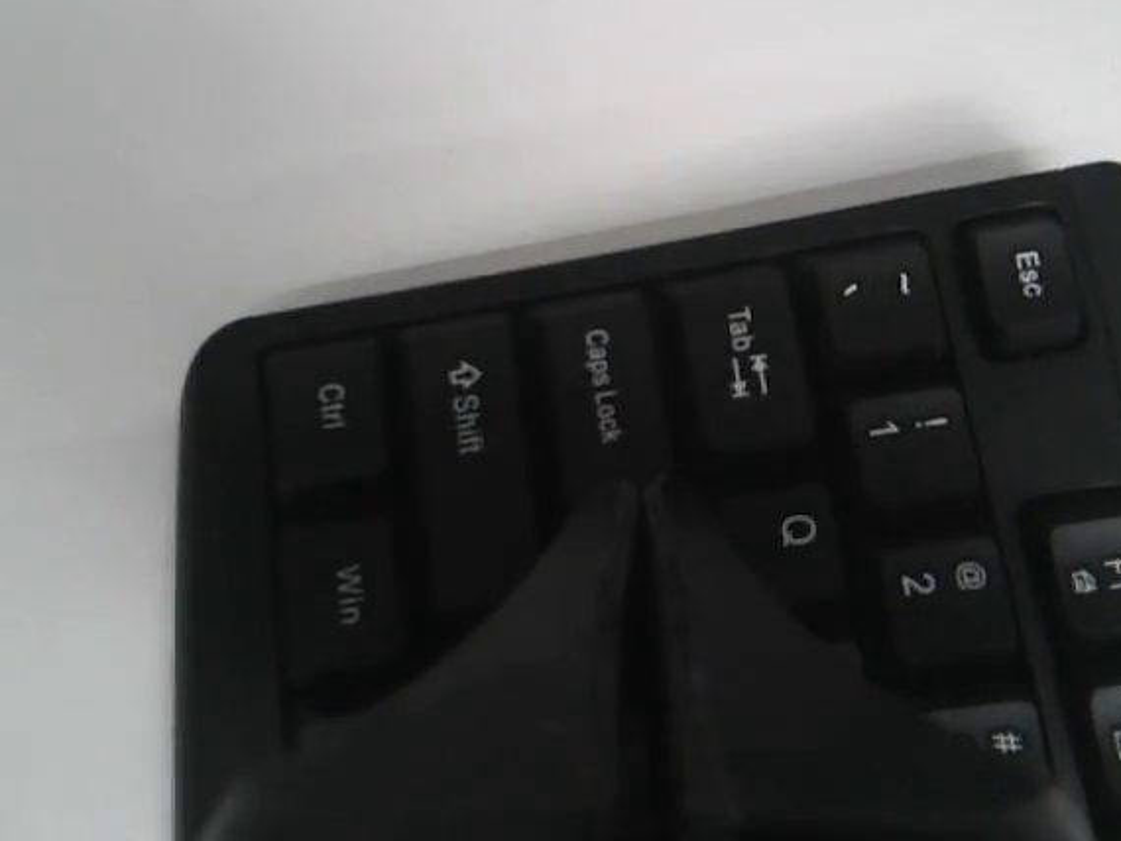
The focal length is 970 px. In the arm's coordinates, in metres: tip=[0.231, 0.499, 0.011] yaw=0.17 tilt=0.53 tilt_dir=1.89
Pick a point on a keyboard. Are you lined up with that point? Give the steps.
Keyboard: at (933, 399)
Where the gripper would land: (646, 586)
Error right in the image: about 0.037 m
Error up in the image: about 0.026 m
Image right, in the arm's axes = (cos(yaw), sin(yaw)) = (cos(0.17), sin(0.17)) = (0.986, 0.169)
Image up, in the arm's axes = (-sin(yaw), cos(yaw)) = (-0.169, 0.986)
Move = error right * image right + error up * image up = 0.037 * (0.986, 0.169) + 0.026 * (-0.169, 0.986) = (0.032, 0.032) m
Goal = tip + move = (0.231, 0.499) + (0.032, 0.032) = (0.263, 0.531) m
Length of the move = sqrt(0.032^2 + 0.032^2) = 0.045 m
Lined up (within 0.02 m)? 0.045 >= 0.02, so no
